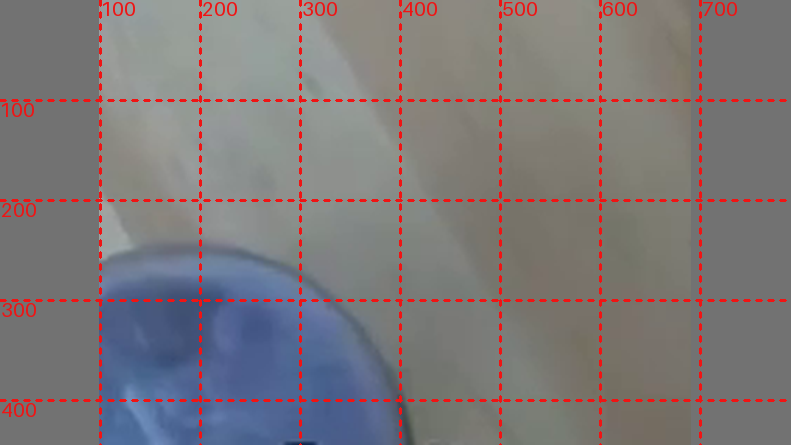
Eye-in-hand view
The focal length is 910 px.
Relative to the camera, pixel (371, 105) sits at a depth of 158 mm.
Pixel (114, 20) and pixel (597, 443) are 107 mm apart.
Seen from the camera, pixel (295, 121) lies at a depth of 155 mm.
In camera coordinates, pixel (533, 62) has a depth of 166 mm.
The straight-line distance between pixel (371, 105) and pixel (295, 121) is 13 mm.
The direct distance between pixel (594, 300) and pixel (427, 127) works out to 41 mm.
